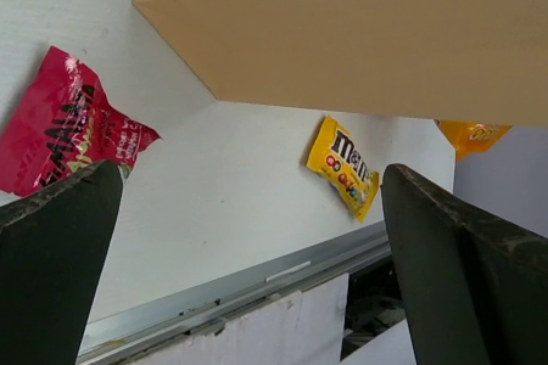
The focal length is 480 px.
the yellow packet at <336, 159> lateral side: right
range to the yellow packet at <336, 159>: 50.5 cm
